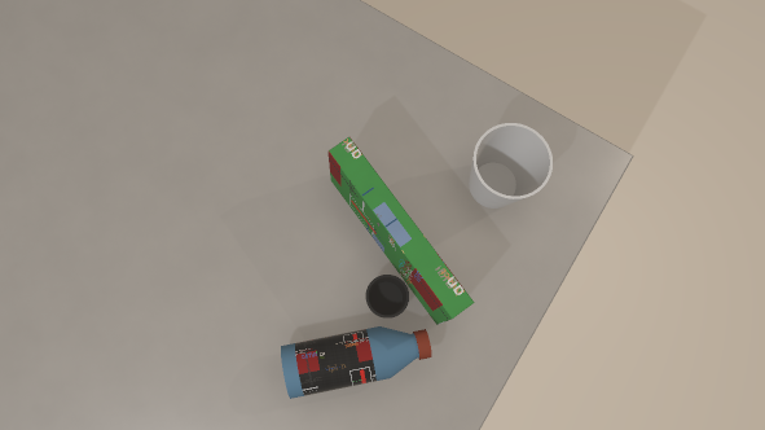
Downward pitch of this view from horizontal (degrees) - 77°
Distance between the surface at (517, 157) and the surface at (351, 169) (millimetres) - 202 millimeters
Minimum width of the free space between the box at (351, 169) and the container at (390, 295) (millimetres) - 5 millimeters
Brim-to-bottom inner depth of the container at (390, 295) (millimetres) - 26 millimeters
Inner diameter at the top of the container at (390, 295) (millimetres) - 41 millimeters
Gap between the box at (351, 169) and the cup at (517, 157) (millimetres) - 83 millimeters
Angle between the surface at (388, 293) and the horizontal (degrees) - 0°
